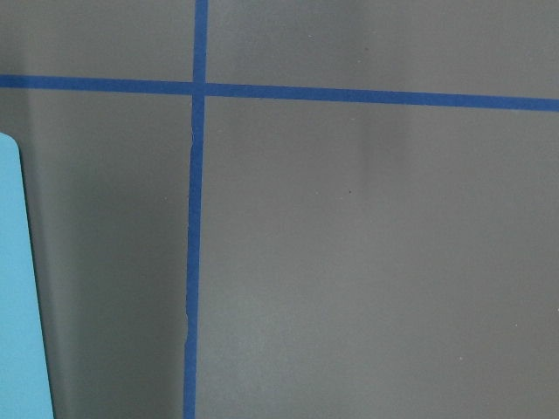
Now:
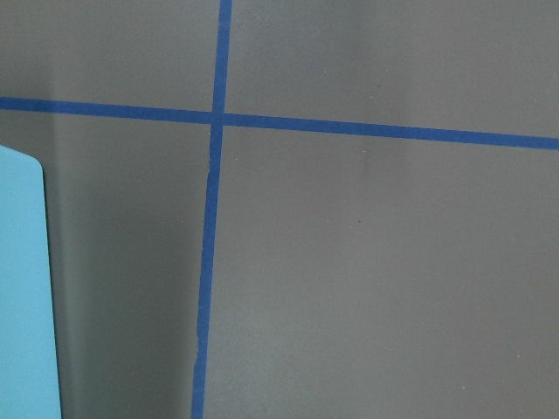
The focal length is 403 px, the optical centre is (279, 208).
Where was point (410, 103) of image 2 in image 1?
[400, 66]
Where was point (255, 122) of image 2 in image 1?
[238, 92]
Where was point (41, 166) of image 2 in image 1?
[17, 145]
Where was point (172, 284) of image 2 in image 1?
[159, 263]
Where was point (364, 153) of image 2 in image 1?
[354, 120]
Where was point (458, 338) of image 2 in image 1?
[456, 310]
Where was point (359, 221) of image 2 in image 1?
[350, 192]
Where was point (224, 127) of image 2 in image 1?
[206, 97]
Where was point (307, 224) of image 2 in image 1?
[297, 197]
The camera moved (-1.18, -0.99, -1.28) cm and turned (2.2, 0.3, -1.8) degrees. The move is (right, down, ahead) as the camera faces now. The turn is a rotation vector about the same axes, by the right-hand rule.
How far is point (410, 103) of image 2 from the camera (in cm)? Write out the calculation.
Match in image 1: (400, 66)
Lens distortion: small
With the camera's turn undone = (400, 66) rotated by (-2.2, -0.3, 1.8) degrees = (400, 87)
Disparity in y = 87 - 103 = -16 px
Pixels from centre = 87 - 208 = -121 px
Depth = (focal length * move down - pixels from centre * move ahead) / disparity = (403 * (-0.99) - (-121) * (-1.28)) / (-16) = (-398.97 - 154.88) / (-16) = -553.85 / (-16) = 34.6 cm
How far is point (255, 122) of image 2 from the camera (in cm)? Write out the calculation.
Match in image 1: (238, 92)
Lens distortion: small
With the camera's turn undone = (238, 92) rotated by (-2.2, -0.3, 1.8) degrees = (240, 107)
Disparity in x = 240 - 255 = -15 px
Pixels from centre = 240 - 279 = -39 px
Depth = (focal length * move right - pixels from centre * move ahead) / disparity = (403 * (-1.18) - (-39) * (-1.28)) / (-15) = (-475.54 - 49.92) / (-15) = -525.46 / (-15) = 35.0 cm
